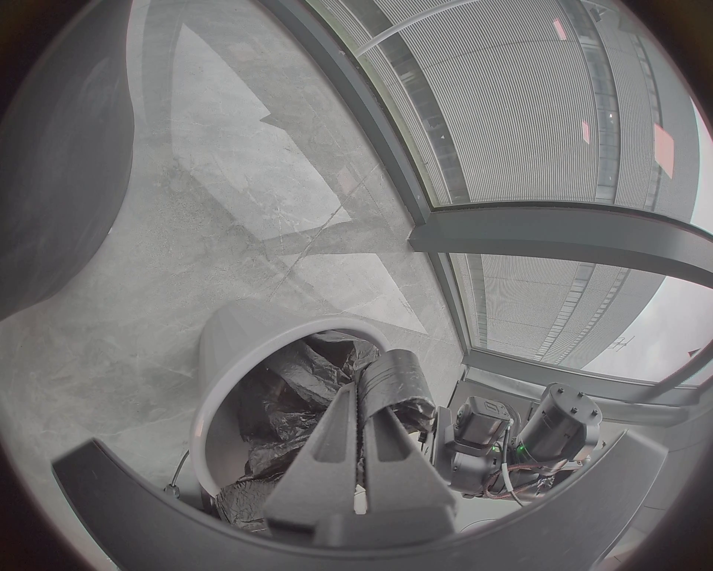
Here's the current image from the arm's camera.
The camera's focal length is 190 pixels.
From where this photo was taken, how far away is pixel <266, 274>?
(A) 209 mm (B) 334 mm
B
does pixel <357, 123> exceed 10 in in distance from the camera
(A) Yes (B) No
A
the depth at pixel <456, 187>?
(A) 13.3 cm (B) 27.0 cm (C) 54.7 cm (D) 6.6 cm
C
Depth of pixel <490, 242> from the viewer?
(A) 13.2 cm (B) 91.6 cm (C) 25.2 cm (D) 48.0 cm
D
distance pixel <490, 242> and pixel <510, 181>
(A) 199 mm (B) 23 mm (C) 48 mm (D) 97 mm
A
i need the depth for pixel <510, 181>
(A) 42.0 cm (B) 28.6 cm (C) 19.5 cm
A
